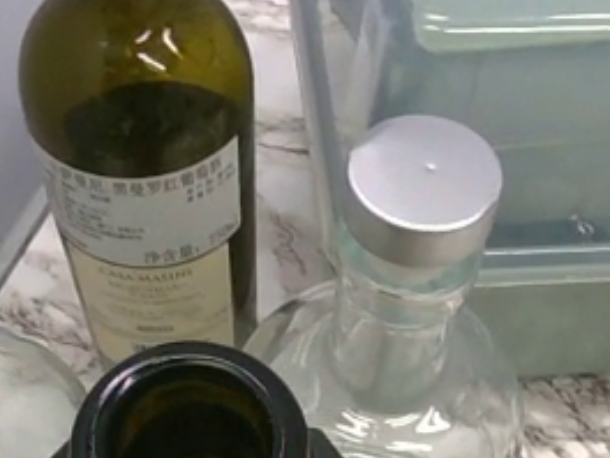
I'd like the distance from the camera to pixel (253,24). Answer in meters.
Roughly 0.593 meters.
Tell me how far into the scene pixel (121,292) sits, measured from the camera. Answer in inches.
Roughly 12.8 inches.
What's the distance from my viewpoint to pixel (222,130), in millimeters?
Roughly 282 millimeters.
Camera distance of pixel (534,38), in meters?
Roughly 0.276 meters.
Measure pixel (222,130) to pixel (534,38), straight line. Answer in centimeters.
Roughly 9.6 centimeters.
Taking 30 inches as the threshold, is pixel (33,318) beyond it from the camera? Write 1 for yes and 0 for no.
0
